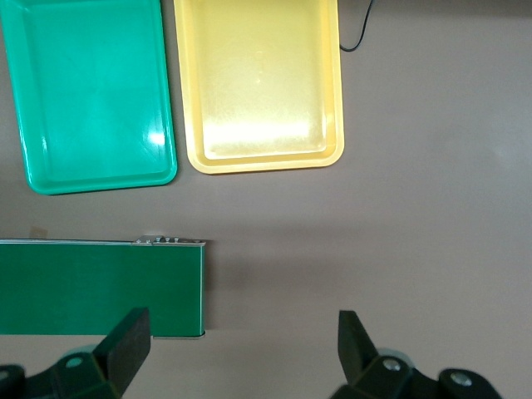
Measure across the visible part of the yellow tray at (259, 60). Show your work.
Actual span ≈ 26.3 cm
Edge pixels: (182, 87), (340, 79)
Apparent span = √((340 − 182)² + (87 − 79)²) = 158 px
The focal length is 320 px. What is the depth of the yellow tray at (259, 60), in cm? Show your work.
Distance = focal length × actual span ÷ apparent span = 320 × 26.3 ÷ 158 = 53.3 cm
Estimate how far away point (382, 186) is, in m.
0.579
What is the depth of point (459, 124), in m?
0.575
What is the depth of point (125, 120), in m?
0.554
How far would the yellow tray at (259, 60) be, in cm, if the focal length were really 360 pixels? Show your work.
Distance = focal length × actual span ÷ apparent span = 360 × 26.3 ÷ 158 = 59.9 cm
